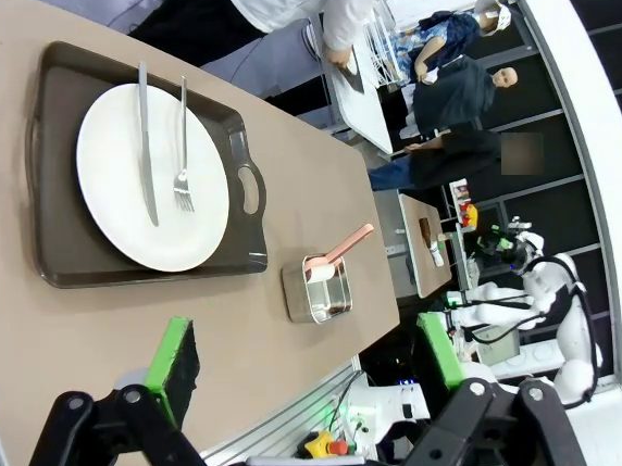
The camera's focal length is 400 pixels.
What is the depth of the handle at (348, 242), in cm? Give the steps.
Physical size ≈ 10.7 cm
Edge pixels: (327, 260), (371, 225)
Size in pixels = √((371 - 327)² + (260 - 225)²) = 56 px
Distance from the camera = focal length · physical size / size in pixels = 400 · 10.7 / 56 = 76.4 cm
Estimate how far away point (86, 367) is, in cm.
34.8
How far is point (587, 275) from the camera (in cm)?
347.2
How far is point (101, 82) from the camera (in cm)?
45.0
